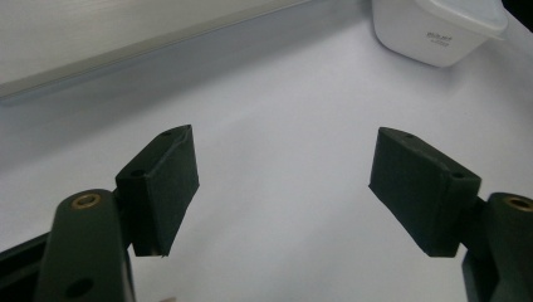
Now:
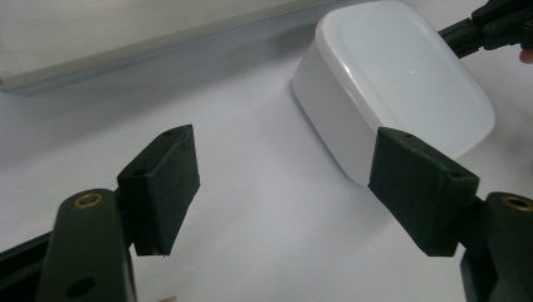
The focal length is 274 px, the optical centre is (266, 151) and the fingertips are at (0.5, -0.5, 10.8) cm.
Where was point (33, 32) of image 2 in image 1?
[12, 41]
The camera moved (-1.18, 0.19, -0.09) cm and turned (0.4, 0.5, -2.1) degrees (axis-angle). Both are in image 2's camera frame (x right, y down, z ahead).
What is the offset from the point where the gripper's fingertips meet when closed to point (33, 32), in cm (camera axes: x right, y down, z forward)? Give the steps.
In image 1: (12, 41)
Lens distortion: small
With the camera's turn undone = (12, 41) rotated by (-0.4, -0.5, 2.1) degrees = (12, 33)
Disparity in x = 12 - 33 = -21 px
Pixels from centre = 12 - 266 = -254 px
Depth = (focal length × move right - pixels from centre × move ahead) / disparity = (274 × (-1.18) - (-254) × (-0.09)) / (-21) = (-323.32 - 22.86) / (-21) = -346.18 / (-21) = 16.5 cm
Right of the camera ≈ -14.2 cm
Down from the camera ≈ -7.2 cm
From the fingertips = (right, down, depth) - fingertips = (-14.2, -7.2, 16.5) - (0.5, -0.5, 10.8) = (-14.7, -6.7, 5.7) cm
Between the fingers? no
